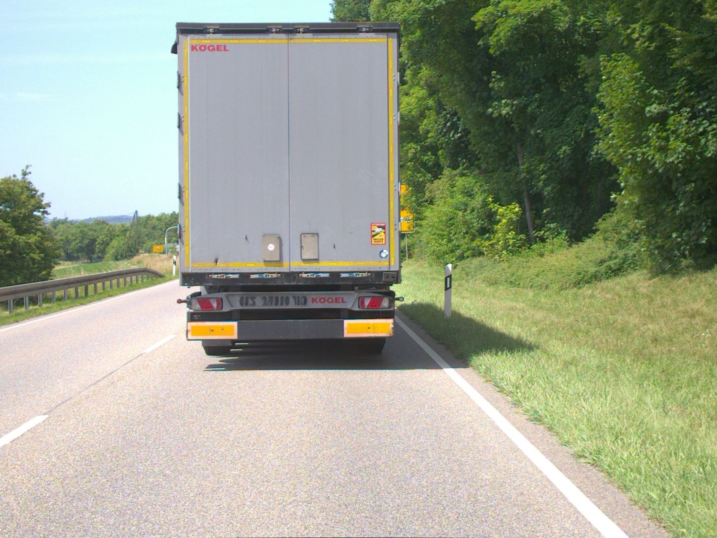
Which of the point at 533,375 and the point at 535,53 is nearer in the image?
the point at 533,375

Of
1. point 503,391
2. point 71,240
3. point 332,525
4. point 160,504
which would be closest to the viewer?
point 332,525

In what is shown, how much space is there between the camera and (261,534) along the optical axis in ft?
26.4

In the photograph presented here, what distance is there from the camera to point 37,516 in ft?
28.0

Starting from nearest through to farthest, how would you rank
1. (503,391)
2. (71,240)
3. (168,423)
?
(168,423), (503,391), (71,240)

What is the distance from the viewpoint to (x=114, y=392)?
15.3 m

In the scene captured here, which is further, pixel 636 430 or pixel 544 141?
pixel 544 141

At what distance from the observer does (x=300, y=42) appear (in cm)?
1691

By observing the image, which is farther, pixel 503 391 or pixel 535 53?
pixel 535 53

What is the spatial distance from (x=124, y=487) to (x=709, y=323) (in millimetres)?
18224

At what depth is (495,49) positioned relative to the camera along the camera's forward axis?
5326cm

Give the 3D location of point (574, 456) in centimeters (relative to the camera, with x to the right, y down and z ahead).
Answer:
(153, 132, 1090)

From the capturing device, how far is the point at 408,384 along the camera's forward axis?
16.2m

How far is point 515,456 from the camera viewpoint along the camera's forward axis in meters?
10.9

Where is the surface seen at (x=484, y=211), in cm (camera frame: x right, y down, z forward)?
(500, -228, 6124)

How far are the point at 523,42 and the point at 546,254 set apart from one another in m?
6.82

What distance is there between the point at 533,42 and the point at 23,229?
55.4 ft

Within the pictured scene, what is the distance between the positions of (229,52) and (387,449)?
6987mm

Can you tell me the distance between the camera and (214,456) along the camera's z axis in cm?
1073

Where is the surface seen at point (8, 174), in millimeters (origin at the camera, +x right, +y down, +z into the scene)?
(-10287, -2758, 44975)

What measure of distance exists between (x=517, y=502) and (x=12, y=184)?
38021mm

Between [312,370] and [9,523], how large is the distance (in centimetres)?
972

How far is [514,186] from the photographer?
5813cm
